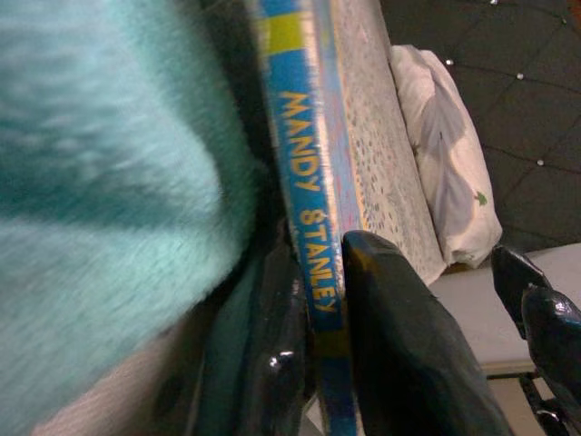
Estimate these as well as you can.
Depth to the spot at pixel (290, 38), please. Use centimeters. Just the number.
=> 6.2
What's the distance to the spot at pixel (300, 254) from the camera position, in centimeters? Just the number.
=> 7.0
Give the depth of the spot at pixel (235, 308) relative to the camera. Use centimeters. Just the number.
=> 6.2
